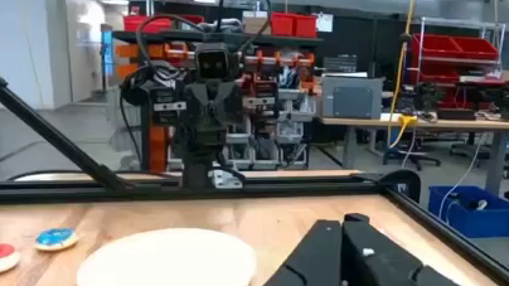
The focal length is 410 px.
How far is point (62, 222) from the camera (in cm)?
61.9
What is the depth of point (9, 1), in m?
4.428
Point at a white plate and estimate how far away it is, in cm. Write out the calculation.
Location: (173, 270)
Edges: (78, 270), (255, 270)
Apparent size = 255 - 78 = 177 px
Real size ≈ 19.3 cm
Depth = focal length · real size / apparent size = 410 · 19.3 / 177 = 44.7 cm
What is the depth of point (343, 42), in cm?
394.6
